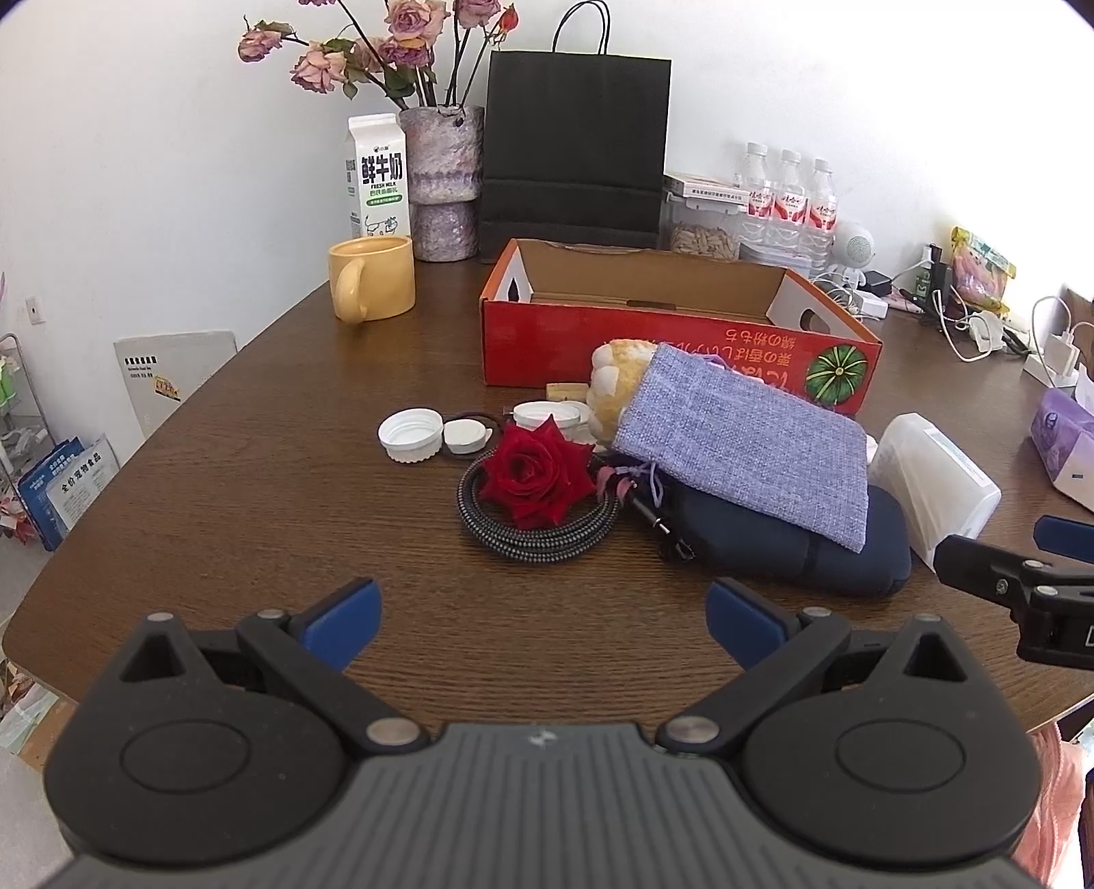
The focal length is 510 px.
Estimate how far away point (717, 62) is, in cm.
59.1
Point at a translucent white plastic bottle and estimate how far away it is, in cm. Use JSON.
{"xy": [818, 226], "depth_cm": 68.5}
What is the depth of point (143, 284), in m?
0.836
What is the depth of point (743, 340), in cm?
35.5
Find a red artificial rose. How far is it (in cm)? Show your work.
Pixel: (537, 476)
Edge pixels: (497, 445), (575, 502)
Apparent size = sqrt((575 - 497)^2 + (502 - 445)^2) = 97 px
Physical size: about 5.0 cm
Distance = focal length * physical size / apparent size = 510 * 5.0 / 97 = 26.3 cm
